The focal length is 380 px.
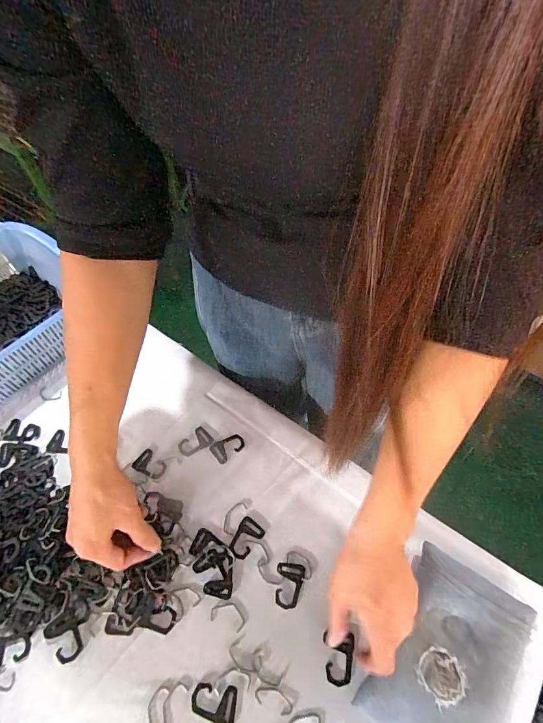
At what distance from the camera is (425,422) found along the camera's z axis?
0.30 metres

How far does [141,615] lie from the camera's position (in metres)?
0.40

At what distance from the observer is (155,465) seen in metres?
0.49

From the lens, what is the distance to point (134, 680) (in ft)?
1.21

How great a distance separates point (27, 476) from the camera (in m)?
0.48

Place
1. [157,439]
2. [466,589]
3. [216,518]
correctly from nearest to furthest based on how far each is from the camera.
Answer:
[466,589], [216,518], [157,439]

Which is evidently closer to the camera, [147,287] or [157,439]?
[147,287]

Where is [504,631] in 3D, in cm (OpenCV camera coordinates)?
(21.6, 25.1, 35.5)

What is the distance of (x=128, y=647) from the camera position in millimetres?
383

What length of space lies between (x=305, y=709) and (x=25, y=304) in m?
0.65

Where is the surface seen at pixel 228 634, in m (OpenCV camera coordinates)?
(-0.043, 0.276, 0.387)

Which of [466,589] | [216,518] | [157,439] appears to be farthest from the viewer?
[157,439]

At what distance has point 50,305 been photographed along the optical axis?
0.62 meters

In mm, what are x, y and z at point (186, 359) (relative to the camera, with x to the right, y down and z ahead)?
(-127, -2, 569)

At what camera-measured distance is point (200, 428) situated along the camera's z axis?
0.51 meters

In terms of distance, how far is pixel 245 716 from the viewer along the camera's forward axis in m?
0.35

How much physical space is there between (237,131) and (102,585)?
0.54 m

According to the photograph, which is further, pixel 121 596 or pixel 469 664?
pixel 121 596

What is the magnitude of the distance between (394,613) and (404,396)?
0.18m

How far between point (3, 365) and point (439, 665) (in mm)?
577

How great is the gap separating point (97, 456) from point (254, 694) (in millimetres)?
268

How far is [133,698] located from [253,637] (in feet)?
0.40

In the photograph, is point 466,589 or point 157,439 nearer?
point 466,589
